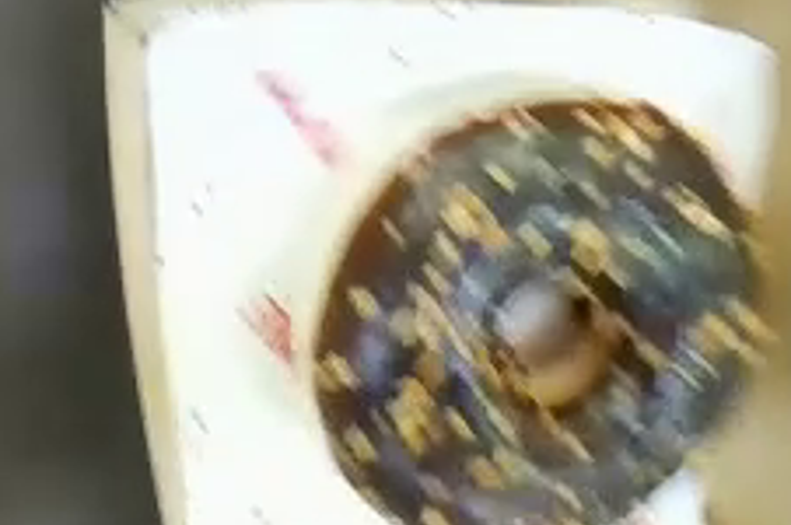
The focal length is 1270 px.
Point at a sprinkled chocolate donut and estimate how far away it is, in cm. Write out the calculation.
Position in the image: (540, 323)
Endpoints: (380, 510), (689, 139)
Span in pixels = √((689 − 380)² + (510 − 139)²) = 483 px
True span ≈ 8.9 cm
Distance = focal length × true span ÷ span in pixels = 1270 × 8.9 ÷ 483 = 23.4 cm
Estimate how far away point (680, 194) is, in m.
0.23
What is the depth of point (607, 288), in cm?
23.2
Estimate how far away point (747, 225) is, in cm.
24.7
